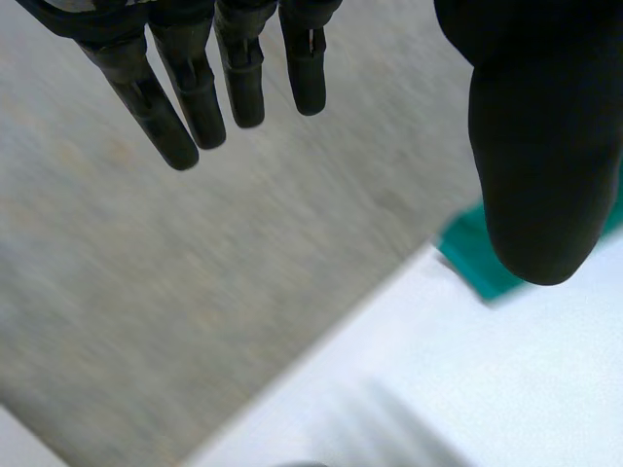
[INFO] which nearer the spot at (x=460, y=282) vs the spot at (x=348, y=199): The spot at (x=460, y=282)
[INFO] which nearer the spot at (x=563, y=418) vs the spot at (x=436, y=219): The spot at (x=563, y=418)
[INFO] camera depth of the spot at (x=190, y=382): 559 mm
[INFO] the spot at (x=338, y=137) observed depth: 604 mm
